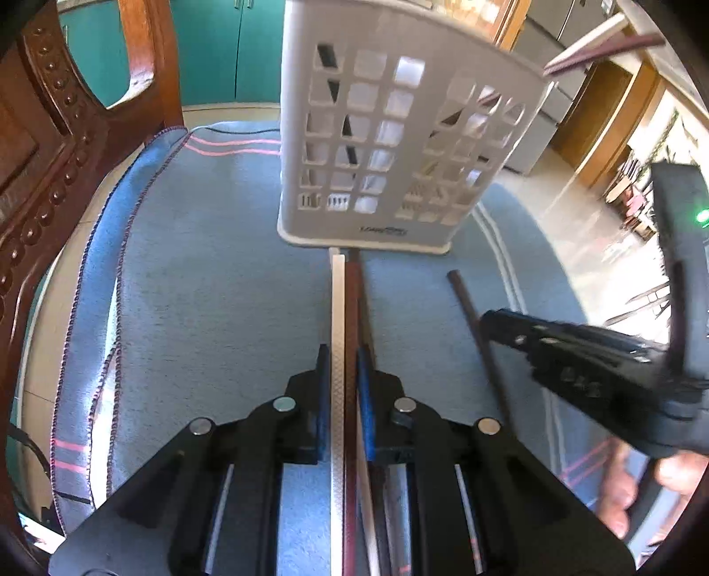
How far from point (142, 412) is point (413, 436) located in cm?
12.0

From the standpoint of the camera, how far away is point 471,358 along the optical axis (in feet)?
0.491

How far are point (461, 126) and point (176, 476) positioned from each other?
169mm

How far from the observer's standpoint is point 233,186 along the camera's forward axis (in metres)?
0.183

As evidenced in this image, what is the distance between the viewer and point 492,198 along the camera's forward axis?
243mm

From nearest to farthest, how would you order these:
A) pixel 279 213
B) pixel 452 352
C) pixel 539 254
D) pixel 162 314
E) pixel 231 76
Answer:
pixel 162 314
pixel 452 352
pixel 279 213
pixel 539 254
pixel 231 76

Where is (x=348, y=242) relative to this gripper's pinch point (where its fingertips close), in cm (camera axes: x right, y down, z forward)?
(0.4, -6.4, 4.6)

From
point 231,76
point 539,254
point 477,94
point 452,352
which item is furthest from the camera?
point 231,76

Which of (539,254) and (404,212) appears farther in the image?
(539,254)

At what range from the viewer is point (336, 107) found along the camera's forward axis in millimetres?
100

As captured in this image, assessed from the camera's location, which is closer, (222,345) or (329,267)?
(222,345)

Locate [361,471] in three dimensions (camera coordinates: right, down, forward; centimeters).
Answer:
(0.8, 7.9, 9.8)

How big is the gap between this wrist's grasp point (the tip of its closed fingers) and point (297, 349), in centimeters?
2.3

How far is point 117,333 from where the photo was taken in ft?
0.348

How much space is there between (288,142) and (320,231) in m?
0.063

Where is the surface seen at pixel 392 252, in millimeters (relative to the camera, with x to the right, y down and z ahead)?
(34, -24, 184)

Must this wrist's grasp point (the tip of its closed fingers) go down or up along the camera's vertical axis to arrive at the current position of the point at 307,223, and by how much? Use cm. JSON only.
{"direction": "up", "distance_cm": 7.3}

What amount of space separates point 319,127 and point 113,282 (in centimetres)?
14.2

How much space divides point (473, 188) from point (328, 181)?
0.086 metres

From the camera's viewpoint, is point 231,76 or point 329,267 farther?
point 231,76

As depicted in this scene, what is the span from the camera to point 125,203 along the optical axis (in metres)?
0.132

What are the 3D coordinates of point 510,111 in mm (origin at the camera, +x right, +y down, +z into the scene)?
(83, -87, 95)

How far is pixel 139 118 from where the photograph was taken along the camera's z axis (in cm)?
11.8

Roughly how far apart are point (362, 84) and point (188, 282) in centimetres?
13.3

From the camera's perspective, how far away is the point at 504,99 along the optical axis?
0.089 m

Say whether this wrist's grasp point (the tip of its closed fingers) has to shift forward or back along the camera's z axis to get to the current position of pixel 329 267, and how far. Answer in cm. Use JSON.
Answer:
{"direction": "forward", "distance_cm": 3.7}

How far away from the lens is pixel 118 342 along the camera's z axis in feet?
0.342
